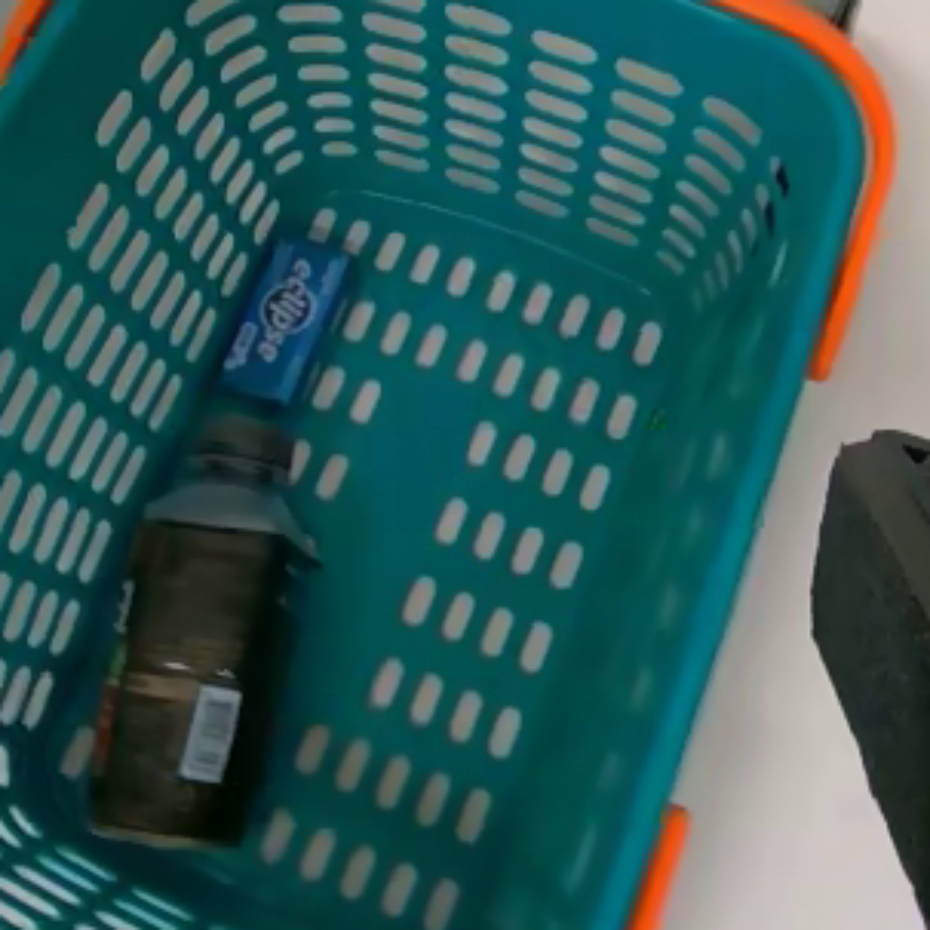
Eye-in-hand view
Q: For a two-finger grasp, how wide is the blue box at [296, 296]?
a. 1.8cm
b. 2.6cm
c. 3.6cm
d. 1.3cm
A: c.
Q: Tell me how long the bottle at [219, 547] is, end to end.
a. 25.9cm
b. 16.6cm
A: b.
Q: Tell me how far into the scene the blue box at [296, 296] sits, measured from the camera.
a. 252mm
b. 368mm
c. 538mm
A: c.
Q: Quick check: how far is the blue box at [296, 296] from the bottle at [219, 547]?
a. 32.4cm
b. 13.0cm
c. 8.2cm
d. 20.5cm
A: b.
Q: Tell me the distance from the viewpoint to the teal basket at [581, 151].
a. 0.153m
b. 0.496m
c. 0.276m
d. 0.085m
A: b.
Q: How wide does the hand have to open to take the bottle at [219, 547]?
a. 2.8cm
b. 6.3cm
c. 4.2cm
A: b.
